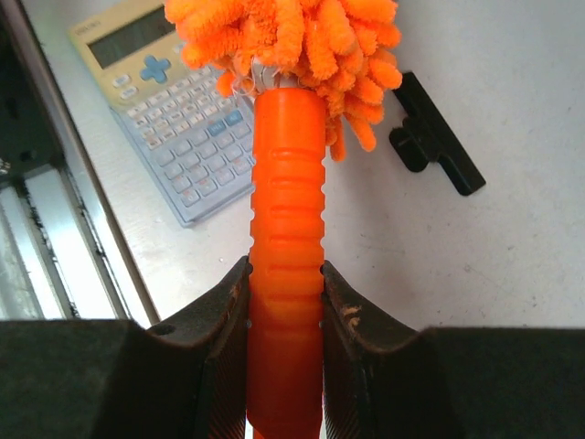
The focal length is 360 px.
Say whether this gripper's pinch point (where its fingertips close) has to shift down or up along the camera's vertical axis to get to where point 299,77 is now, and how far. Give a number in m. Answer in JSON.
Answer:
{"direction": "up", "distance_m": 0.063}

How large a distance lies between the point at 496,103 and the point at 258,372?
270 millimetres

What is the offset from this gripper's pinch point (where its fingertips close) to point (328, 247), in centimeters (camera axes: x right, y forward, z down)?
(2.7, 9.9, -0.1)

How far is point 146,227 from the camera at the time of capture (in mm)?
243

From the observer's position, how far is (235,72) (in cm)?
11.7

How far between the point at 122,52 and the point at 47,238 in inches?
5.35

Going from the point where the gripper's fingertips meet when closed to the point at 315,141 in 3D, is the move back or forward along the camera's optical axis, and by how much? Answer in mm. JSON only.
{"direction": "back", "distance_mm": 33}

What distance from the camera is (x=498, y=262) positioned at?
0.834 feet

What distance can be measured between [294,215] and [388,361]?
7.1 centimetres

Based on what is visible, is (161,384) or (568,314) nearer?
(161,384)

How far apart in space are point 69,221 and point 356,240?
0.194 m

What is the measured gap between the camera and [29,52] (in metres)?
0.255

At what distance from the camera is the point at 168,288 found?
0.781 ft

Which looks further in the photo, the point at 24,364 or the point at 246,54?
the point at 246,54

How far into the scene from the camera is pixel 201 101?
0.790 feet

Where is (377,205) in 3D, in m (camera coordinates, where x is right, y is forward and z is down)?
(0.061, 0.255, -0.013)

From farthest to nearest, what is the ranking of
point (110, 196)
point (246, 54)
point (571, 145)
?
1. point (571, 145)
2. point (110, 196)
3. point (246, 54)

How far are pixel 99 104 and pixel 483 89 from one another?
11.19 inches

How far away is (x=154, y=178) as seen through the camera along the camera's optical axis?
0.234m

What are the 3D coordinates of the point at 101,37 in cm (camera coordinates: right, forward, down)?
(-13.0, 24.7, -12.8)

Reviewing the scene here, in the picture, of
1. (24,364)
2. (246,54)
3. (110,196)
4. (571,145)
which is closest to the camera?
(24,364)

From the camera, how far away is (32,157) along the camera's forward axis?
9.40 inches

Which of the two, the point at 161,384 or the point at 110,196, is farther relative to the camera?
the point at 110,196

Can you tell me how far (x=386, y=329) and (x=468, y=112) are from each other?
0.246 metres

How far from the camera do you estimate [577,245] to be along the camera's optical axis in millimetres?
260

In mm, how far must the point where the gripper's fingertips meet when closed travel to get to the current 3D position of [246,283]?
36

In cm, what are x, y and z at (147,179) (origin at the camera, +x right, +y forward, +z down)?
(-9.9, 24.8, -3.0)
